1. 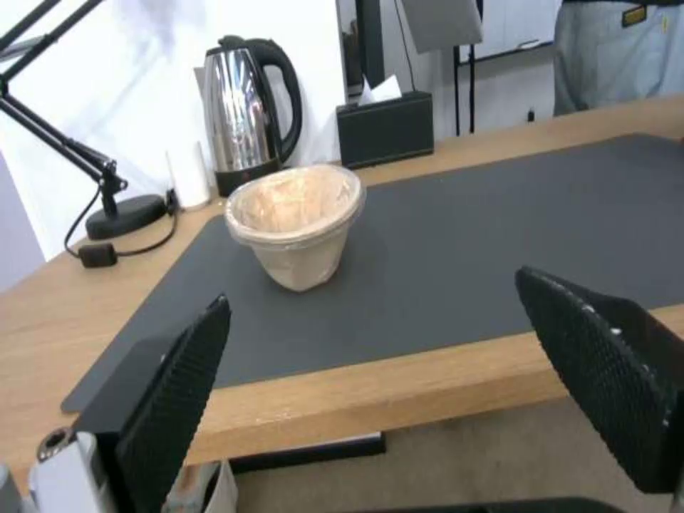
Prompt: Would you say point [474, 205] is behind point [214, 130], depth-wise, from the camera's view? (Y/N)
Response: N

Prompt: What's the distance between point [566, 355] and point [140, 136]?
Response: ~95.4 cm

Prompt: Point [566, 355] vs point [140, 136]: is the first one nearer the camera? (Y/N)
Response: Y

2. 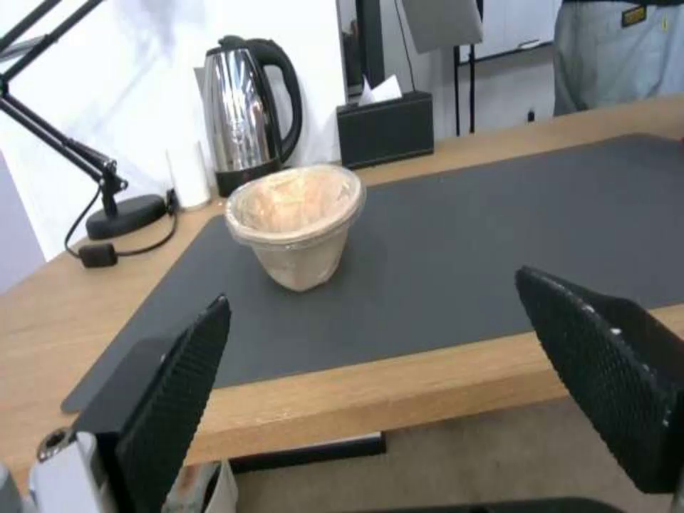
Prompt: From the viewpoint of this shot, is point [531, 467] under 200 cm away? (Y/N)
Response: Y

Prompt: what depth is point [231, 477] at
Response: ~113.7 cm

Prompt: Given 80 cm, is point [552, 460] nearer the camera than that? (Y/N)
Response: N

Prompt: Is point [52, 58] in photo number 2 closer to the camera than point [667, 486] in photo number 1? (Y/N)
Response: N

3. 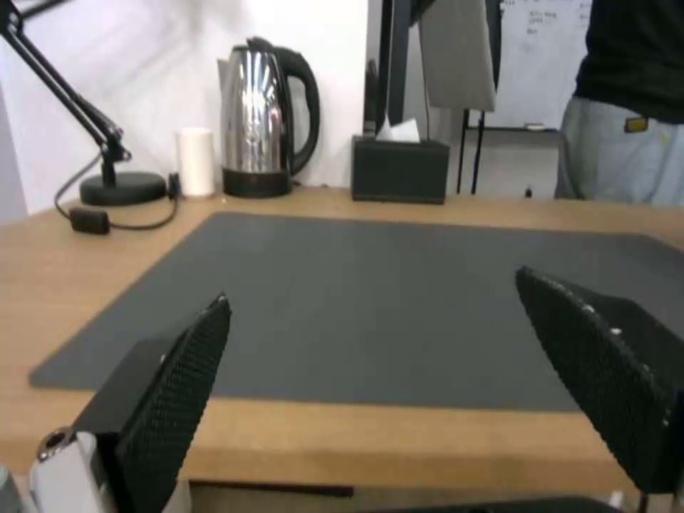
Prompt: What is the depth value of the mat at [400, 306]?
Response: ~35.1 cm

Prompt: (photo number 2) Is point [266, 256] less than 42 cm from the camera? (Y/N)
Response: Y

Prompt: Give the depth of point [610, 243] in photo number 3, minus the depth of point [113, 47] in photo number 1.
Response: -22.2 cm

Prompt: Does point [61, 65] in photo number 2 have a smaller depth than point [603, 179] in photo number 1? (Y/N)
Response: N

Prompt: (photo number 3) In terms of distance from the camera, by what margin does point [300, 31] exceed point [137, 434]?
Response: ~68.9 cm

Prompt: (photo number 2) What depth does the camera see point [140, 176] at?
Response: ~86.6 cm

